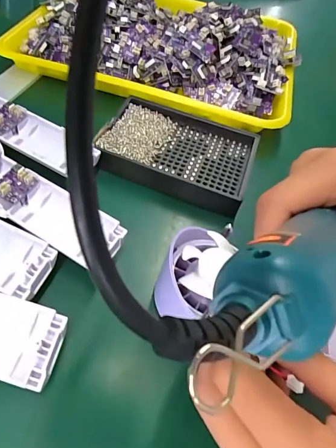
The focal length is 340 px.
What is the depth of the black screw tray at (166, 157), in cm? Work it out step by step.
Opposite edges: (97, 133), (248, 178)
True size ≈ 14.9 cm
Size in pixels = √((248 − 97)² + (178 − 133)²) = 158 px
Distance from the camera = focal length × true size ÷ size in pixels = 340 × 14.9 ÷ 158 = 32.1 cm
